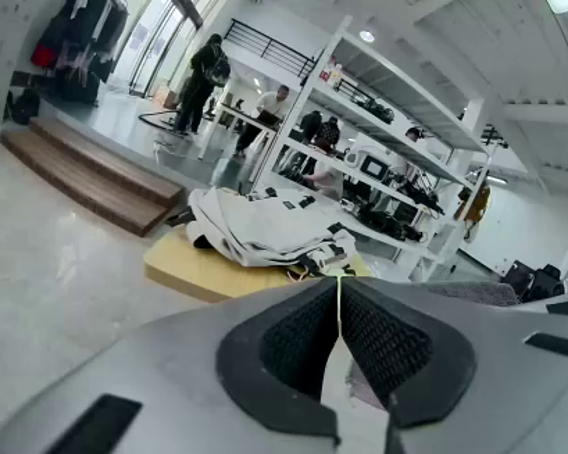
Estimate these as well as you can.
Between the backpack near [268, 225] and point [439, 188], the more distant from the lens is point [439, 188].
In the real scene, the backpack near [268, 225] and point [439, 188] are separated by 249cm, point to point.
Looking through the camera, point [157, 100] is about 461cm away.
